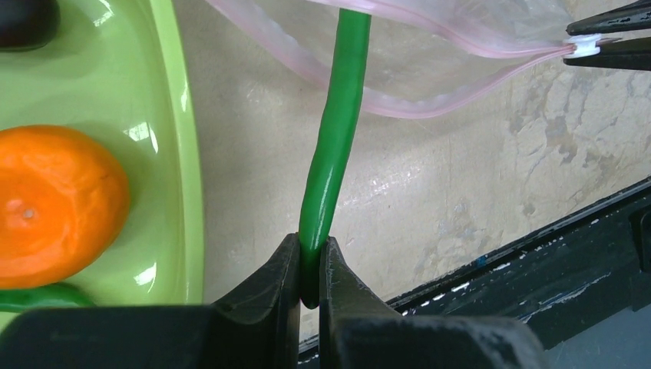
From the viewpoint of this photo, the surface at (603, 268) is 13.2 inches away.
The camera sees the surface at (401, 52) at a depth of 9.6 inches.
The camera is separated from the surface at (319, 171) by 5.4 inches.
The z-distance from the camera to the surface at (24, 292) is 7.5 inches.
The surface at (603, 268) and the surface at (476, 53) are 11.9 inches apart.
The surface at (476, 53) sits 6.9 inches from the camera.
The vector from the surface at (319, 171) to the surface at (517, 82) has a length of 9.1 inches.
